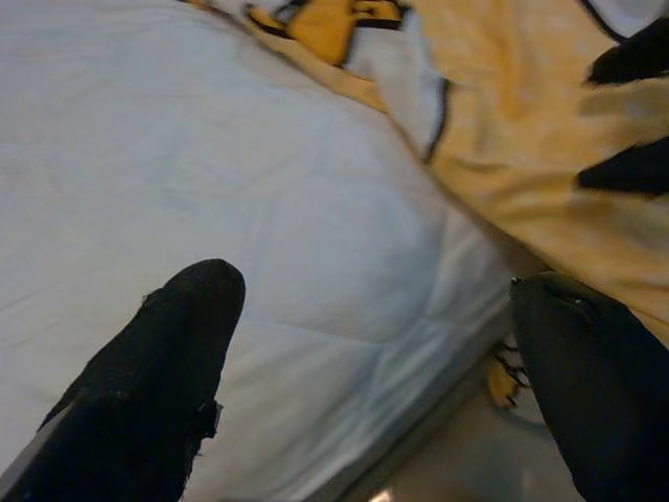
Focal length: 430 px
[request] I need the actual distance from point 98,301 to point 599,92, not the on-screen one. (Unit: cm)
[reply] ~36.7 cm.
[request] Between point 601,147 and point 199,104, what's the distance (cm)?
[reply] ~30.7 cm.
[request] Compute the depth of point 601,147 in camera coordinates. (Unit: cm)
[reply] ~27.8 cm.
